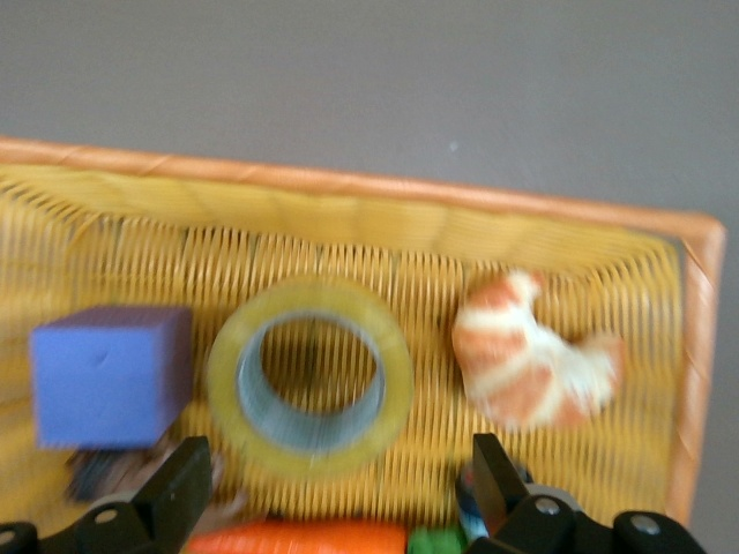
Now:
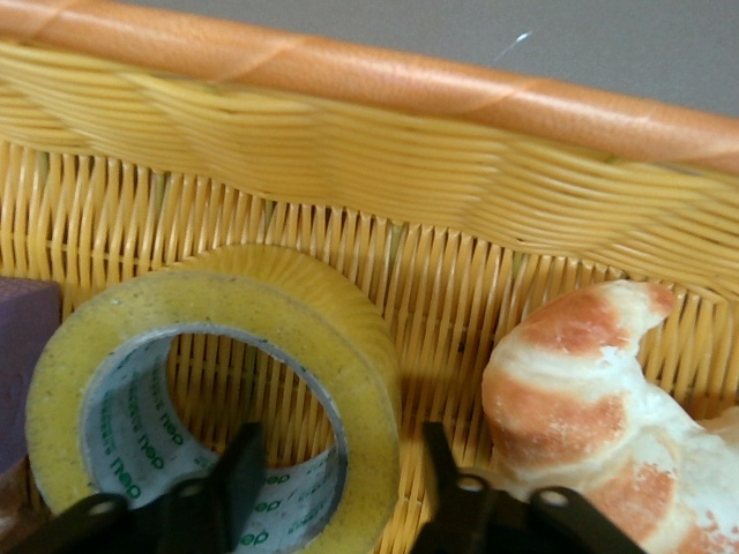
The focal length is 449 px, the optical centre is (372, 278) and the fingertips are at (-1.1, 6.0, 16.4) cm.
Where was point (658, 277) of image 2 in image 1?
[540, 267]
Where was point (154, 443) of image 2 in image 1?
[261, 393]
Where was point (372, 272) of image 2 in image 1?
[382, 282]
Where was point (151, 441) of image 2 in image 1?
[260, 392]
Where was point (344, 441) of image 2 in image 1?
[383, 368]
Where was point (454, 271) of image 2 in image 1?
[430, 276]
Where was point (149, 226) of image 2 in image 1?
[248, 266]
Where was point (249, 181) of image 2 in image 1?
[310, 234]
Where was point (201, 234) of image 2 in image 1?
[280, 267]
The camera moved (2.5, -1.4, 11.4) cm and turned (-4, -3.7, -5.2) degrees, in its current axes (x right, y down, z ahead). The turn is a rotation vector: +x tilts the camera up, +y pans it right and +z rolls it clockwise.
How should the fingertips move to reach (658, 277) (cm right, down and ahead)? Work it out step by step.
Match in image 1: (540, 267)
Lens distortion: small
With the camera's turn undone = (540, 267) rotated by (4, 3.7, 5.2) degrees = (576, 252)
Shift in x = 576 − 658 = -82 px
Pixels from centre = 576 − 372 = 204 px
Depth = (focal length × move right − pixels from centre × move ahead) ÷ shift = (449 × 2.5 − 204 × 11.4) ÷ (-82) = (1122.5 − 2325.6) ÷ (-82) = -1203.1 ÷ (-82) = 14.7 cm
Right of the camera ≈ 9.5 cm
Down from the camera ≈ 0.0 cm
From the fingertips = (right, down, depth) − fingertips = (9.5, 0.0, 14.7) − (-1.1, 6.0, 16.4) = (10.6, -6.0, -1.7) cm
Between the fingers? no
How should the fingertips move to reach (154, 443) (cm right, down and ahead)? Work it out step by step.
Match in image 1: (261, 393)
Lens distortion: small
With the camera's turn undone = (261, 393) rotated by (4, 3.7, 5.2) degrees = (284, 350)
Shift in x = 284 − 154 = 130 px
Pixels from centre = 284 − 372 = -88 px
Depth = (focal length × move right − pixels from centre × move ahead) ÷ shift = (449 × 2.5 − (-88) × 11.4) ÷ 130 = (1122.5 − (-1003.2)) ÷ 130 = 2125.7 ÷ 130 = 16.4 cm
Right of the camera = (x − centre x) × depth ÷ focal length = (154 − 372) × 16.4 ÷ 449 = -8.0 cm
Down from the camera = (y − centre y) × depth ÷ focal length = (443 − 278) × 16.4 ÷ 449 = 6.0 cm
From the fingertips = (right, down, depth) − fingertips = (-8.0, 6.0, 16.4) − (-1.1, 6.0, 16.4) = (-6.9, 0.0, 0.0) cm
Between the fingers? no
